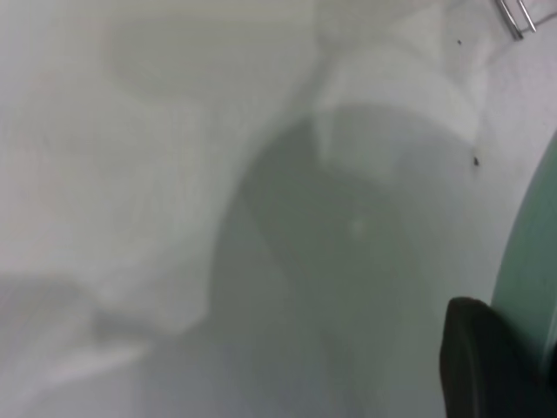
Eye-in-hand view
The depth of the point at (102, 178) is 6.7 in.
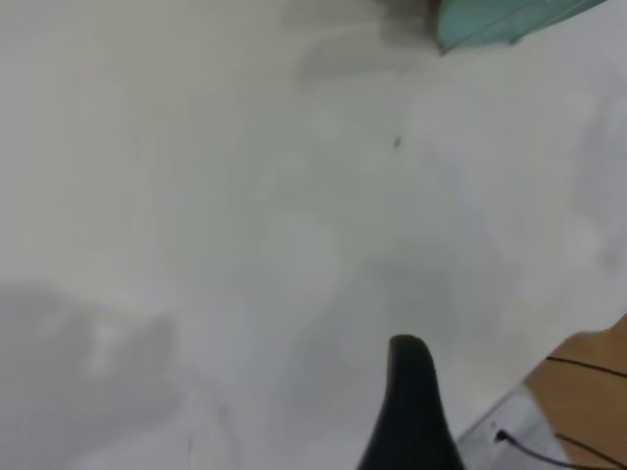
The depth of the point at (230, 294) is 16.6 in.
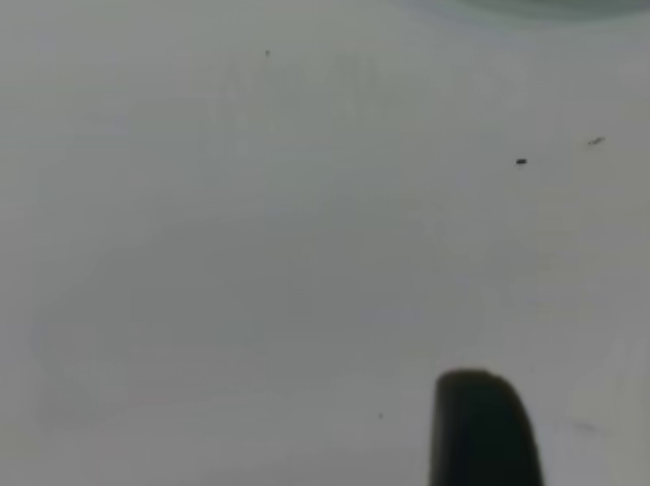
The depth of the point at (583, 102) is 18.7 in.
